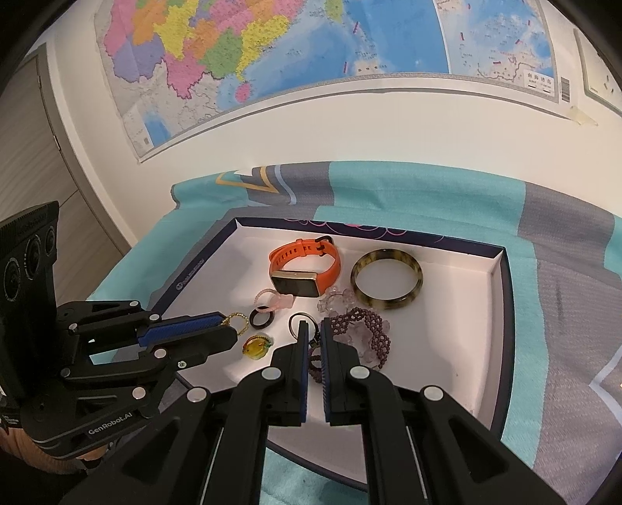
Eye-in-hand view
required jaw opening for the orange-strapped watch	61 mm
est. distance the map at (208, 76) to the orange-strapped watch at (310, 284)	368 mm
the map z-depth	261 mm
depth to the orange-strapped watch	193 mm
